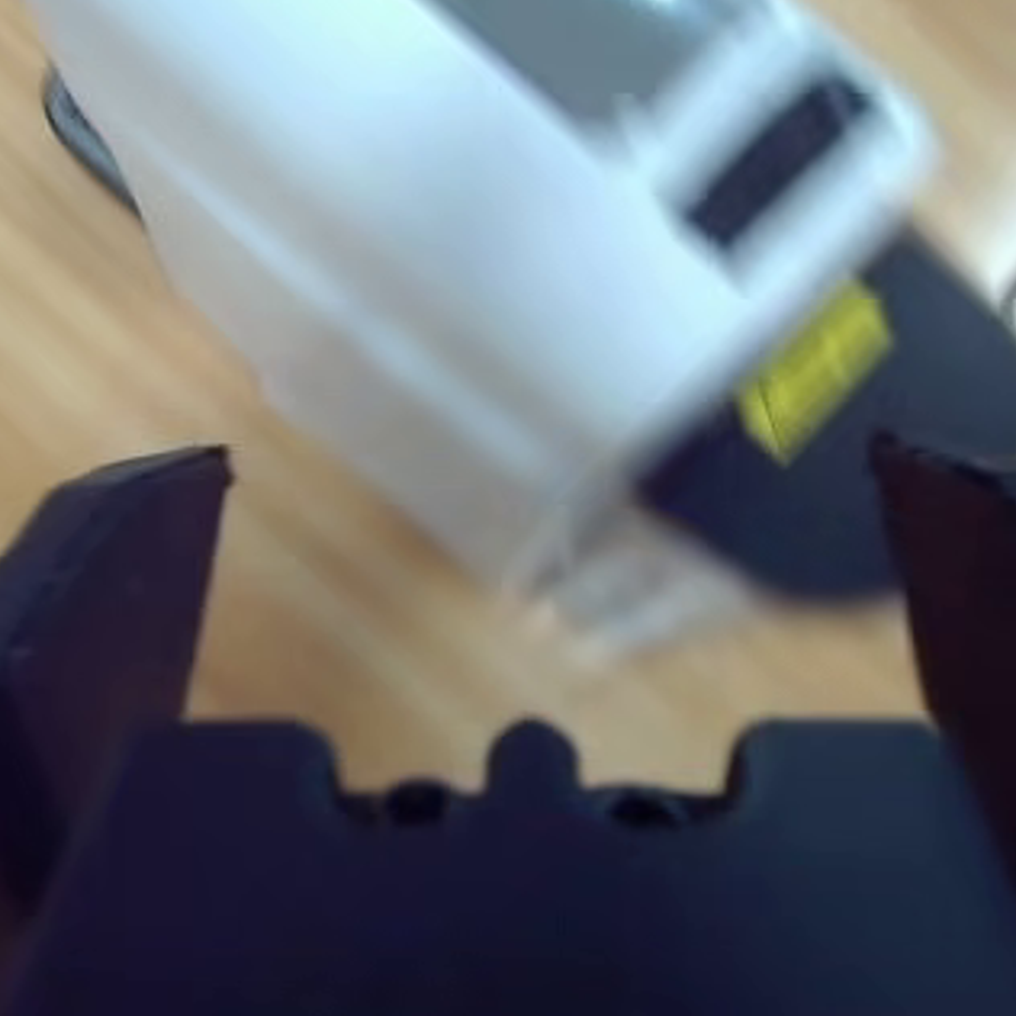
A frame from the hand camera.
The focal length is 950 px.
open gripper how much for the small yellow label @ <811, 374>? 1.9 centimetres
